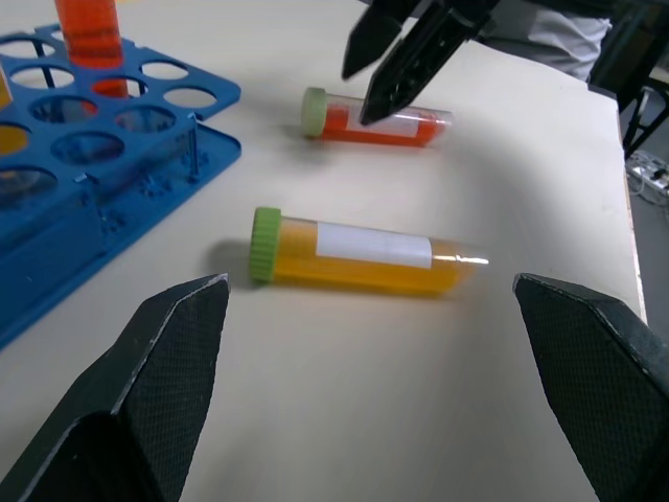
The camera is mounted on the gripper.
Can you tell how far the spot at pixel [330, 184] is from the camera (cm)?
26.5 cm
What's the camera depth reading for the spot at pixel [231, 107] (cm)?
30.6 cm
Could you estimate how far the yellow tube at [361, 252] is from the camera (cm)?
19.1 cm
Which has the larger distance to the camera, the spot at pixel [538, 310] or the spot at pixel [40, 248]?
The spot at pixel [40, 248]
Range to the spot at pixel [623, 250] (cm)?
27.6 cm
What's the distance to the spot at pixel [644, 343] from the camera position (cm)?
6.4 cm
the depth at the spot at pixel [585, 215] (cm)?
29.9 cm
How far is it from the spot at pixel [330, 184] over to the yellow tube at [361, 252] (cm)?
8.7 cm
